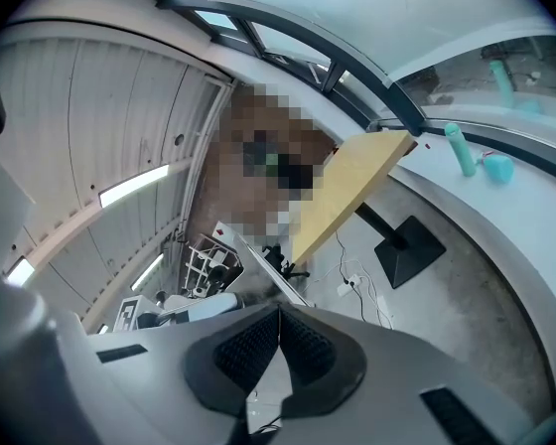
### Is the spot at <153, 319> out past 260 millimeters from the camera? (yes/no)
No

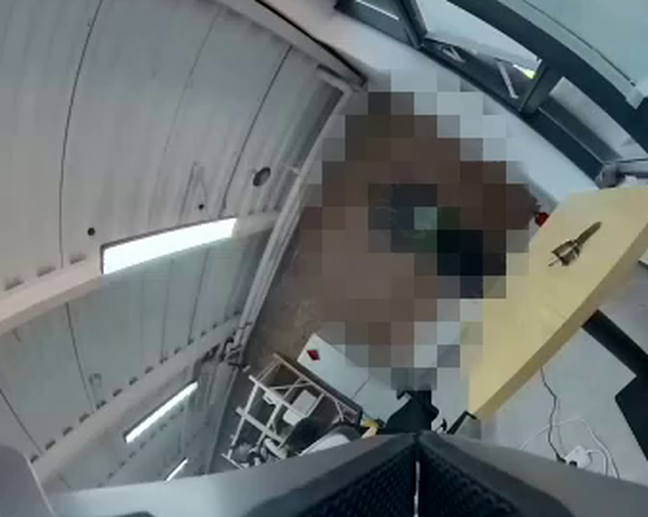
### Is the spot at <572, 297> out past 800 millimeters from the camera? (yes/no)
No

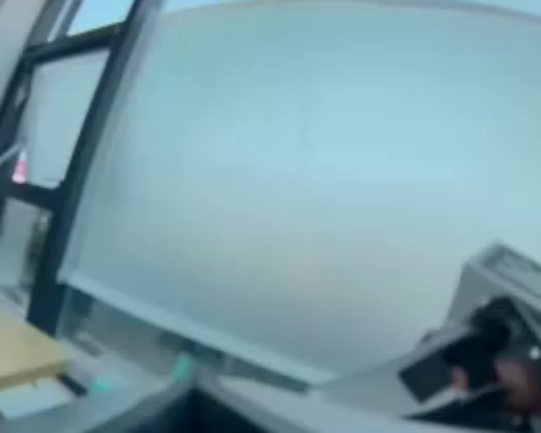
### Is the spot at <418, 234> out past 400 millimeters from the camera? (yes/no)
Yes

